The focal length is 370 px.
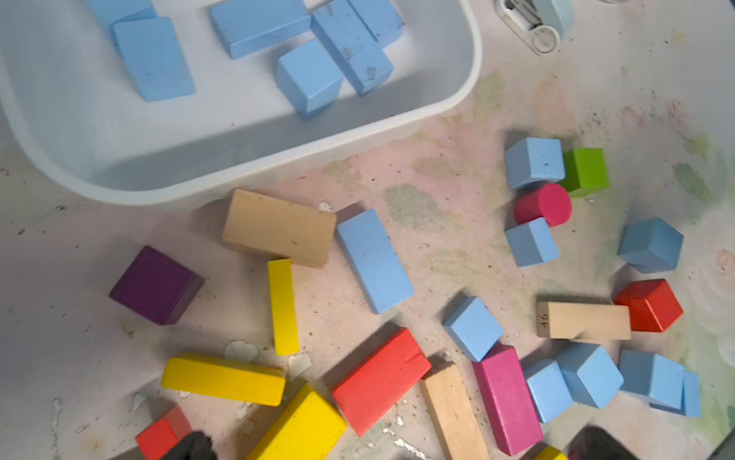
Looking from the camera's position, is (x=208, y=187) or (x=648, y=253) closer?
(x=208, y=187)

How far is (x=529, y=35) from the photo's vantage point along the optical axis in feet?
1.039

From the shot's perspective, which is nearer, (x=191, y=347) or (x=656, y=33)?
(x=191, y=347)

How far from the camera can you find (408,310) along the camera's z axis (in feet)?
0.847

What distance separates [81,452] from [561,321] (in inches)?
11.87

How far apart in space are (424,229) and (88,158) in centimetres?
21.0

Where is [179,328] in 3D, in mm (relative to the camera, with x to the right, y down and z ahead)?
(-107, 53, 227)

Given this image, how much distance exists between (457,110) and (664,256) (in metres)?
0.198

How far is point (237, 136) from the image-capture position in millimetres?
249

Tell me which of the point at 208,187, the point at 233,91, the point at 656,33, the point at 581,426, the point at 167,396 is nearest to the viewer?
the point at 208,187

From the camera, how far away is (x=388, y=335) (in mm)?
253

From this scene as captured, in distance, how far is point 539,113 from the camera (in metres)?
0.314

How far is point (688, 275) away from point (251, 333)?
14.83 inches

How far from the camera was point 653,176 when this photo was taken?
333 millimetres

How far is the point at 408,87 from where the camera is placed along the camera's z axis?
0.937 feet

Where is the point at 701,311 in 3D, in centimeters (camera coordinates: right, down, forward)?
(30.5, 6.9, 32.0)

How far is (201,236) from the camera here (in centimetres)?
23.7

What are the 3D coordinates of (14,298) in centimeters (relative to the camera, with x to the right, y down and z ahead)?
(-18.6, 3.3, 21.4)

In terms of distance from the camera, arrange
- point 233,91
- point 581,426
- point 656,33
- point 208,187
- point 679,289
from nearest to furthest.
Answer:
1. point 208,187
2. point 233,91
3. point 581,426
4. point 679,289
5. point 656,33

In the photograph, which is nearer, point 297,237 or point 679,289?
point 297,237

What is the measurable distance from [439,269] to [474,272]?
0.029 metres

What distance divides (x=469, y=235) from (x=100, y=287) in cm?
23.4

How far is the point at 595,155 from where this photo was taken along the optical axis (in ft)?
0.926
